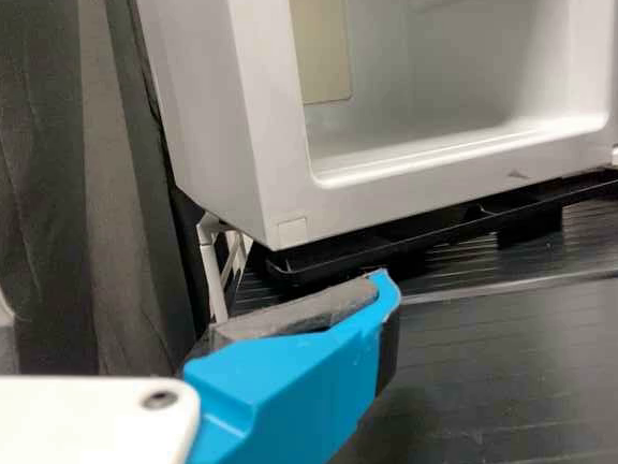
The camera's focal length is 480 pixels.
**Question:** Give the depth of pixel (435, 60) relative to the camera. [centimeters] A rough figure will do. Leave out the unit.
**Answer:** 60

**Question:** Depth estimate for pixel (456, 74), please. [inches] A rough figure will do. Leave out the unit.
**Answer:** 22

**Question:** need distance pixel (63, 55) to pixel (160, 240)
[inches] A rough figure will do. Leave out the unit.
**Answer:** 12

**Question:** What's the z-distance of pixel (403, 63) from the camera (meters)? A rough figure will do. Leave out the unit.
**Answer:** 0.64

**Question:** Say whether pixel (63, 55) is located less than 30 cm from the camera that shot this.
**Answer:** no

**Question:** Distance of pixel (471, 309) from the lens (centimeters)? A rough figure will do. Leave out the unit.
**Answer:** 28

